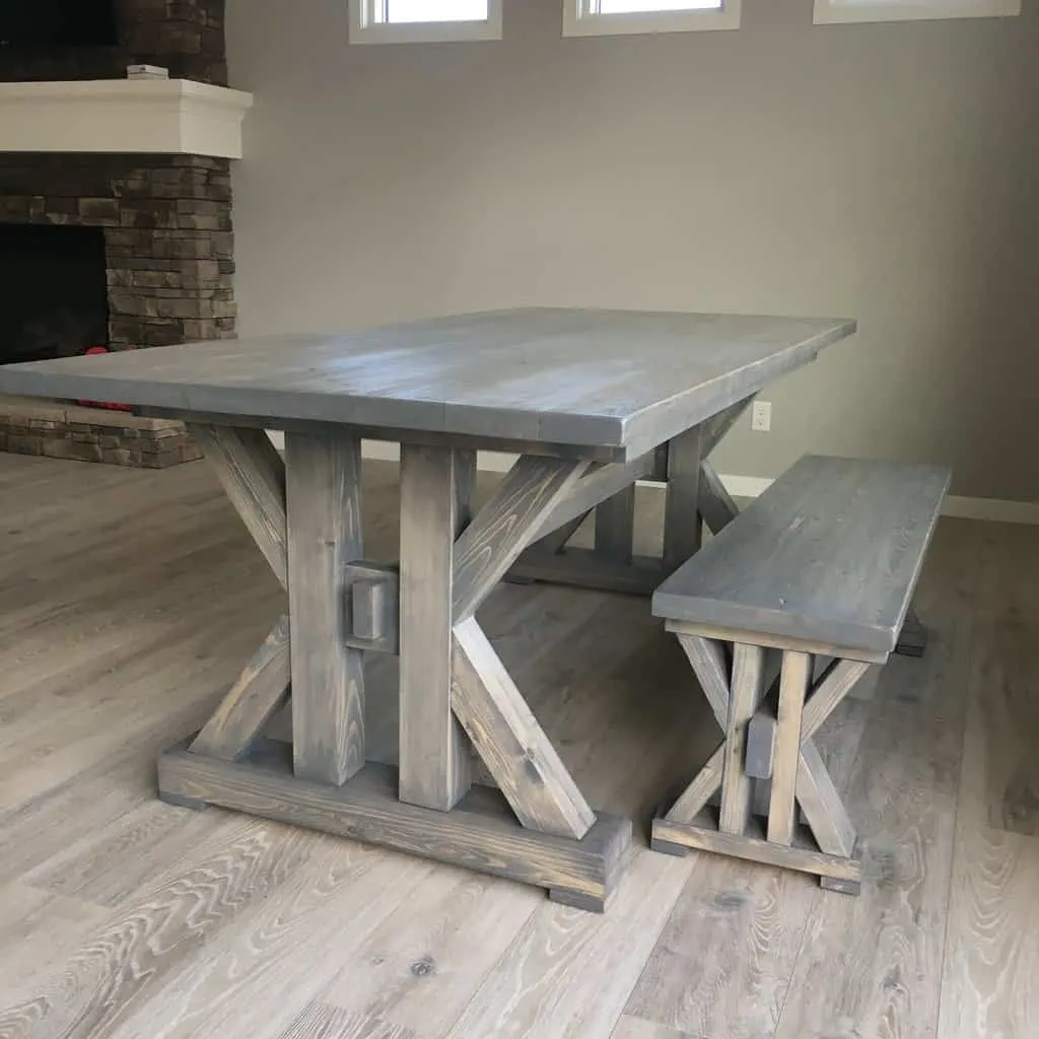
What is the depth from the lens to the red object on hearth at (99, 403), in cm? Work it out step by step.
Edges: (103, 345), (103, 409)
Physical size across the view ≈ 28.0 cm
Size in the image = 409 − 345 = 64 px
Focal length ≈ 1140 px
Depth = focal length × physical size ÷ size in the image = 1140 × 28.0 ÷ 64 = 498.8 cm
